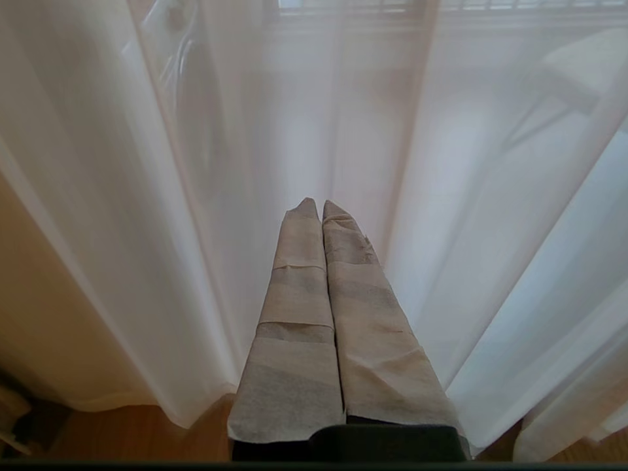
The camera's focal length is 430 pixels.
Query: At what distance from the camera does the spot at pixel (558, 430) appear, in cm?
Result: ~96.8 cm
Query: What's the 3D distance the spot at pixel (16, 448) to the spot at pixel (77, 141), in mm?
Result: ~868 mm
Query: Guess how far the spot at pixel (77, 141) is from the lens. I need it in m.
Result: ~0.567 m
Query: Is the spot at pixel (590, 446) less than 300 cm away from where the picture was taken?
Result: yep
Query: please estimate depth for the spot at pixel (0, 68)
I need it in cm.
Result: ~47.5 cm
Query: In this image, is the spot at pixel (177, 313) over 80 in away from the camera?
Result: nope
